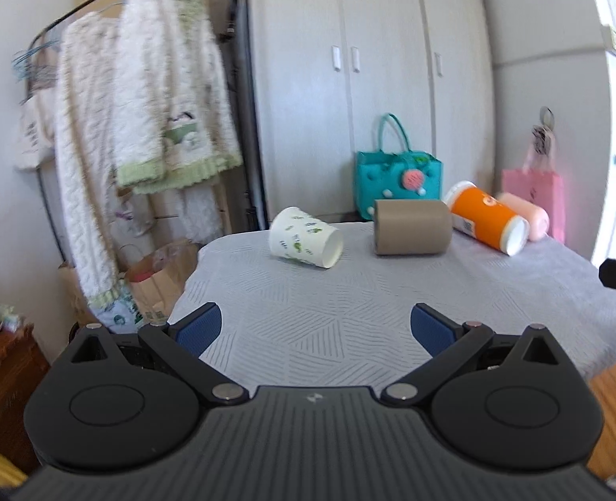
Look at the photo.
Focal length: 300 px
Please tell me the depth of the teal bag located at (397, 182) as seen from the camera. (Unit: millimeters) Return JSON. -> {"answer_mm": 906}
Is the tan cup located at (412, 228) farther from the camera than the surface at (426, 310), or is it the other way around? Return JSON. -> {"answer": "tan cup located at (412, 228)"}
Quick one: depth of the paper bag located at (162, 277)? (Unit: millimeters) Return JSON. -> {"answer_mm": 912}
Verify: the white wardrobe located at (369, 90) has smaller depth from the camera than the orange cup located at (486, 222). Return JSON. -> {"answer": false}
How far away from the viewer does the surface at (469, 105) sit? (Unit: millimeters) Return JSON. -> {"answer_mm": 1013}
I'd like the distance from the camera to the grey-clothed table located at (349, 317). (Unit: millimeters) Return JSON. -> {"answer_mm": 285}
